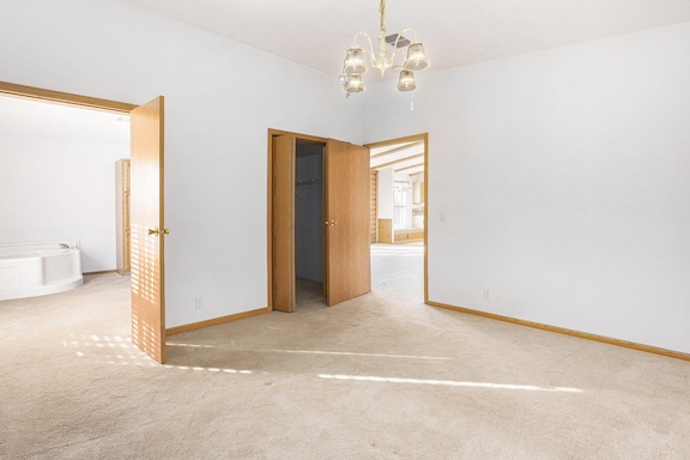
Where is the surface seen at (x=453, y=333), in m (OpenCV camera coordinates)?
(1.04, 1.00, 3.70)

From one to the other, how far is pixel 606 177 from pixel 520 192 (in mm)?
738

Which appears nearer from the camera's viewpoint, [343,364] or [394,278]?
[343,364]

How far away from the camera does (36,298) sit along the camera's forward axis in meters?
4.92

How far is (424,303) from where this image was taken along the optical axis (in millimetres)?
4768

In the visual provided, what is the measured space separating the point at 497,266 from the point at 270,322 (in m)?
2.53

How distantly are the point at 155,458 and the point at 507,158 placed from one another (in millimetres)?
3954

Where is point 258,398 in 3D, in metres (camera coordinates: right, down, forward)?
(-0.55, 1.06, 2.37)

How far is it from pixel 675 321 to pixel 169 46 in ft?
16.3

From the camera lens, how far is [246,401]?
2.32 meters

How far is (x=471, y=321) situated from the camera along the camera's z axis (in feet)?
13.5

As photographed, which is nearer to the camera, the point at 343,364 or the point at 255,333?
the point at 343,364

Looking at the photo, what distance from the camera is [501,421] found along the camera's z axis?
2.17 meters

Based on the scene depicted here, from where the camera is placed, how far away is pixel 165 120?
3432 millimetres

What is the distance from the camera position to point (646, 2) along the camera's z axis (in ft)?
9.68

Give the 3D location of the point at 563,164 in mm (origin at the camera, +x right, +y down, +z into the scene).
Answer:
(2103, -629, 3739)

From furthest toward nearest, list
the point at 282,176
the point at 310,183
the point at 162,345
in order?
the point at 310,183 → the point at 282,176 → the point at 162,345

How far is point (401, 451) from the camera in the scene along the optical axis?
6.18ft

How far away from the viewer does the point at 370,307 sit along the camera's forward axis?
4638 mm

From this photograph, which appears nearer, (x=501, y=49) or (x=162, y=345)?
(x=162, y=345)

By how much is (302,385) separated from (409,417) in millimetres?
752

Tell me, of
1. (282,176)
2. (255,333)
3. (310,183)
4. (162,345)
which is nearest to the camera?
(162,345)

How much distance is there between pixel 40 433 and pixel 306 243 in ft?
16.0
